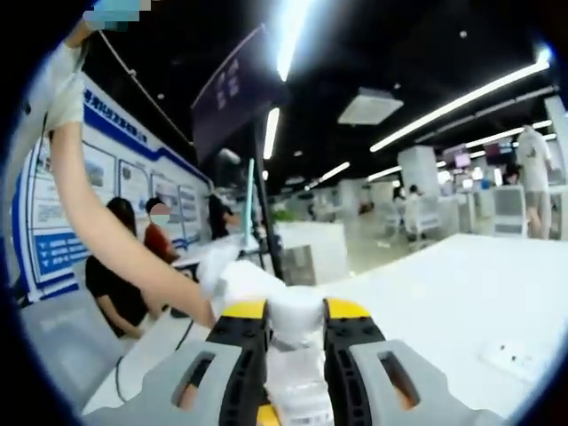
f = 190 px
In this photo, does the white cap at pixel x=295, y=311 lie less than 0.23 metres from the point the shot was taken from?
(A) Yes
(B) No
A

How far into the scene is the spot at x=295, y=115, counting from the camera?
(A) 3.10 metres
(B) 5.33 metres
A

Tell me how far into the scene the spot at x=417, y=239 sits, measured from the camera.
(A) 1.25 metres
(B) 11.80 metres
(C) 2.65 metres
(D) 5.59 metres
C

